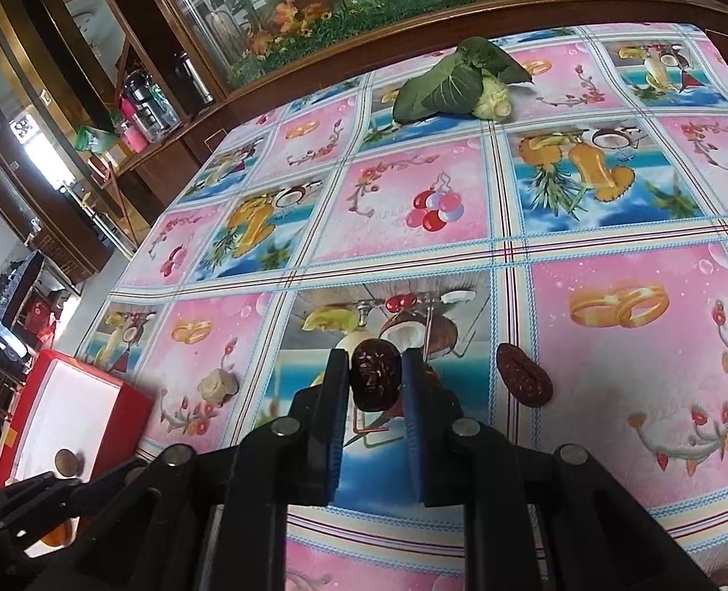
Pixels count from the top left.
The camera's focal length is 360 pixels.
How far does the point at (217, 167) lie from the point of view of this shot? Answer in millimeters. That's 485 millimeters.
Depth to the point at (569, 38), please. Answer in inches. Looks like 10.8 inches.
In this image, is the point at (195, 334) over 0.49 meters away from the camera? No
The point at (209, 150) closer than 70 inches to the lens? Yes
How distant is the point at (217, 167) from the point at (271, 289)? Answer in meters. approx 0.340 meters
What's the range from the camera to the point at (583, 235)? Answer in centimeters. About 16.9 centimeters from the camera.
